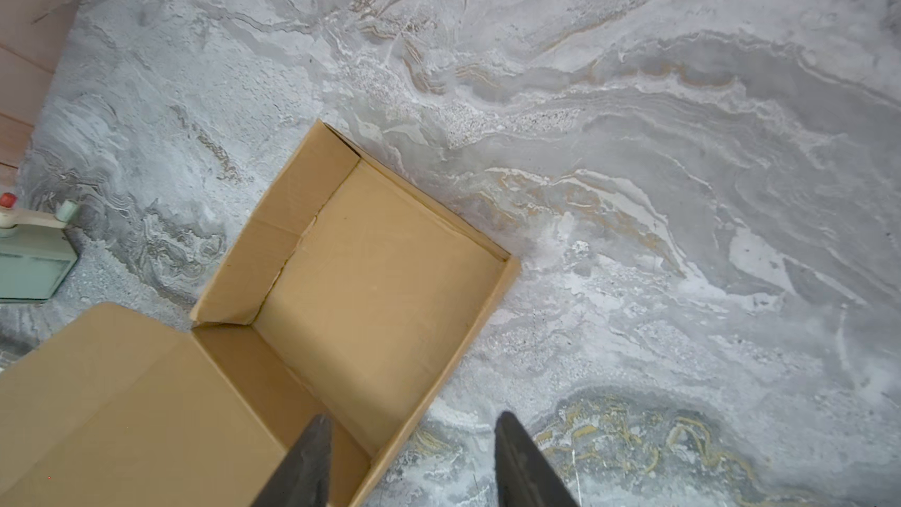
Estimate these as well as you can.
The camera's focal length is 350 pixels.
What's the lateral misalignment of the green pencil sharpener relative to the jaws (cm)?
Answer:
left by 34.1 cm
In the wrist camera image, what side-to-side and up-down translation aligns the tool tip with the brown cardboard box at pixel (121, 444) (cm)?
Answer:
left by 16.0 cm, down by 10.3 cm
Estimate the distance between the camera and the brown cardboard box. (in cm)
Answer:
19.8 cm
